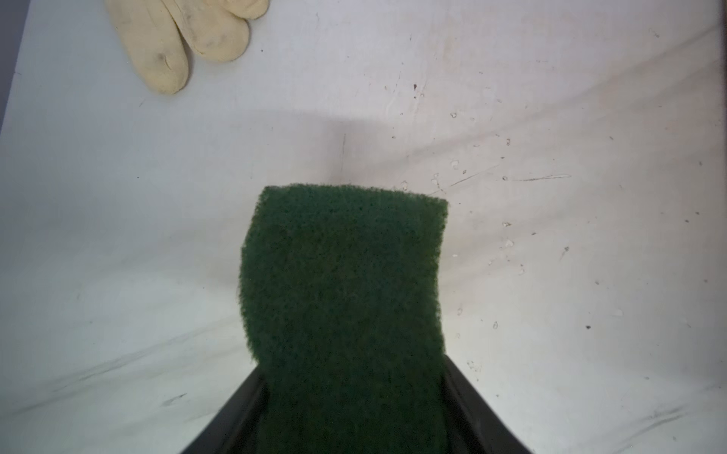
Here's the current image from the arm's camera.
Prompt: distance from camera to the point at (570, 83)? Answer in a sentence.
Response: Along the camera's viewing axis, the point at (570, 83) is 16.0 centimeters out.

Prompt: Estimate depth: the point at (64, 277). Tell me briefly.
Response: The camera depth at the point at (64, 277) is 17.3 centimeters.

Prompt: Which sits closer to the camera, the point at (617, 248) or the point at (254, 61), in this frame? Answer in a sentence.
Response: In the depth comparison of the point at (617, 248) and the point at (254, 61), the closer one is the point at (617, 248).

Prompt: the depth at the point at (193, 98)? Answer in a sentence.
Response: The camera is separated from the point at (193, 98) by 17.8 centimeters.

